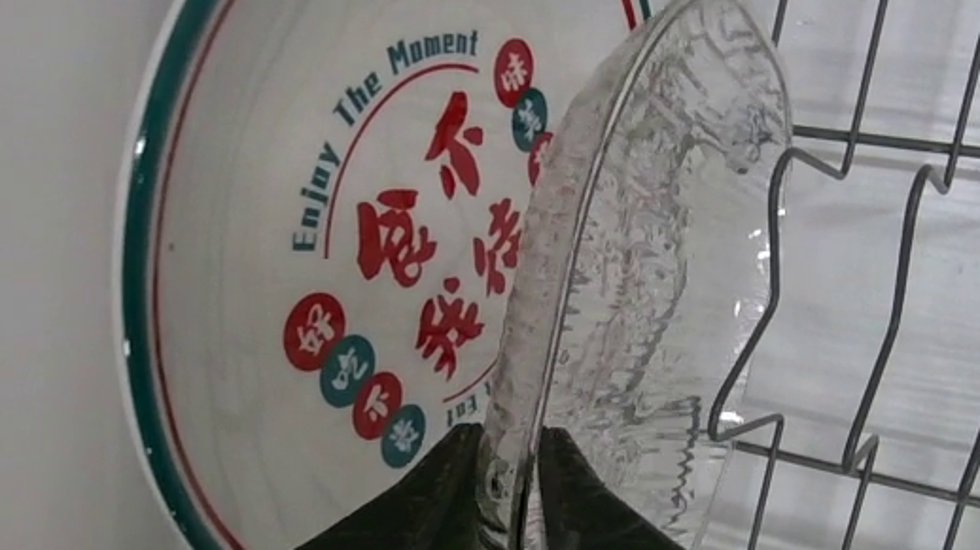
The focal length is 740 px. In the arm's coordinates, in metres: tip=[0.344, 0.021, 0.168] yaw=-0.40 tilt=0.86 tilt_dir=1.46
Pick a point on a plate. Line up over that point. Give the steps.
Plate: at (369, 61)
Where the gripper would land: (637, 372)
Gap right in the picture ≈ -0.034 m
Gap up in the picture ≈ 0.080 m
Picture right, in the arm's axes = (cos(yaw), sin(yaw)) = (cos(-0.40), sin(-0.40)) = (0.921, -0.389)
Picture up, in the arm's axes = (-sin(yaw), cos(yaw)) = (0.389, 0.921)
Move = gap right * picture right + gap up * picture up = -0.034 * (0.921, -0.389) + 0.080 * (0.389, 0.921) = (0.000, 0.087) m
Goal = tip + move = (0.344, 0.021) + (0.000, 0.087) = (0.344, 0.108) m
Distance to move = sqrt(0.000^2 + 0.087^2) = 0.087 m
Lined up already (within 0.02 m)? 0.087 >= 0.02, so no
